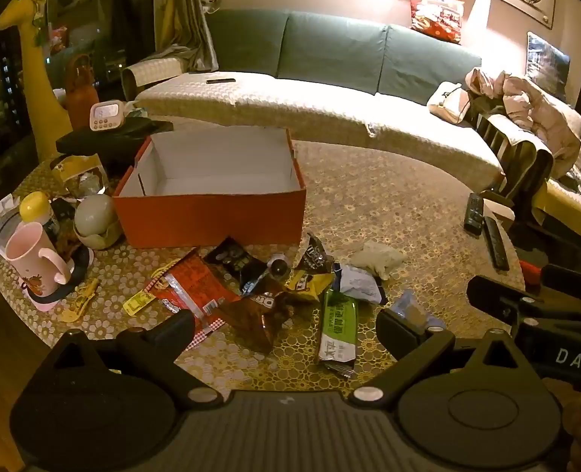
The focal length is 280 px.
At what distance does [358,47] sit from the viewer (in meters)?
1.386

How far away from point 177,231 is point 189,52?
5.616 ft

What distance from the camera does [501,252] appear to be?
1.512 ft

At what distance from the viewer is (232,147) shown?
535mm

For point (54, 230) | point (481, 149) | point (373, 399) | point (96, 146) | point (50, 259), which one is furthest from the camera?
point (481, 149)

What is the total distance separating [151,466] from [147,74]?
1813 millimetres

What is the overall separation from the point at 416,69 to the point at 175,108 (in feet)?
4.541

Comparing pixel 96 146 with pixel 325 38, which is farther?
pixel 325 38

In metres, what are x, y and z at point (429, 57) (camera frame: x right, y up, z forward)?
(0.828, 1.072, 1.287)

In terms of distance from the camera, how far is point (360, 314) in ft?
1.197

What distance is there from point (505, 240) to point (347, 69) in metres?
1.406

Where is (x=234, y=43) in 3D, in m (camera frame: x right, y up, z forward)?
(-0.367, 1.285, 1.533)

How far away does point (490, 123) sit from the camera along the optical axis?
113.2cm

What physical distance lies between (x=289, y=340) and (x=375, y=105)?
1.347 m

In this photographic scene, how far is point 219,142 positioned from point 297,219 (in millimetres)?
246

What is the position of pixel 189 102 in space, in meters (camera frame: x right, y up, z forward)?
(-0.507, 0.678, 1.249)

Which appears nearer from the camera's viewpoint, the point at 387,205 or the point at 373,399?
the point at 373,399

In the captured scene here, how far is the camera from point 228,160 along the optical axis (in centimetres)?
55.2

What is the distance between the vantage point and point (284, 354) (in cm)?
31.7

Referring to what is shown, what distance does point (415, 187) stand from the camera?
617 millimetres

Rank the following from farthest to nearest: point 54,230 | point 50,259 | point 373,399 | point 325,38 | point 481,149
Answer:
point 325,38, point 481,149, point 54,230, point 50,259, point 373,399

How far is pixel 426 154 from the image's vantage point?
42.91 inches

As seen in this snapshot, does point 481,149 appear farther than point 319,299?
Yes
